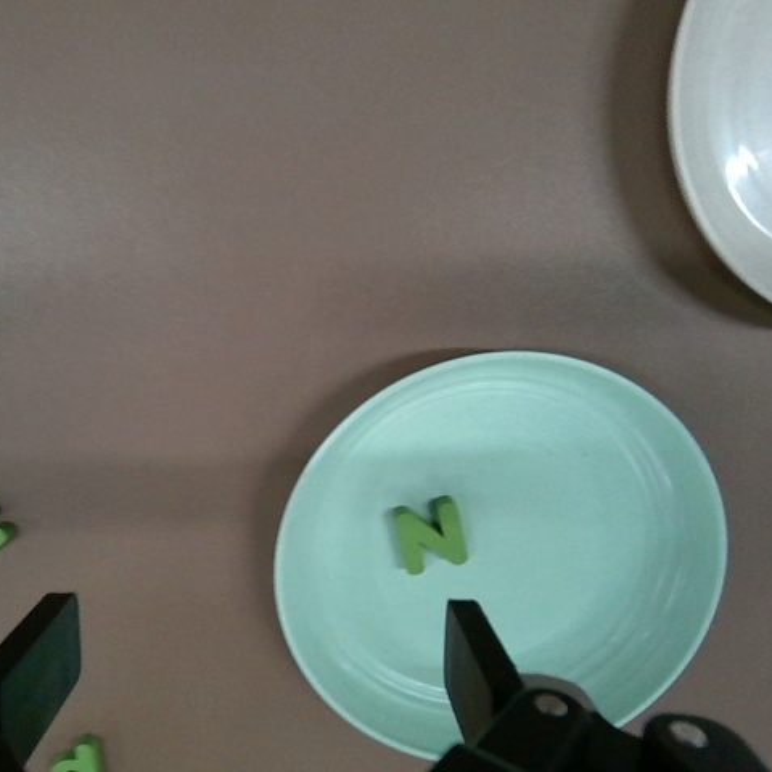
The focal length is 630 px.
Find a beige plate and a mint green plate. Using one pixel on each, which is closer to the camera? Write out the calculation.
Beige plate: pixel (750, 143), depth ≈ 25.5 cm
Mint green plate: pixel (587, 465), depth ≈ 28.5 cm
Depths: 25.5 < 28.5
Closer to the camera: beige plate
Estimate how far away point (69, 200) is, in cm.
26.7
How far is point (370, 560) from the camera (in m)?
0.296
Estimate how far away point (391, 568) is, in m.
0.297
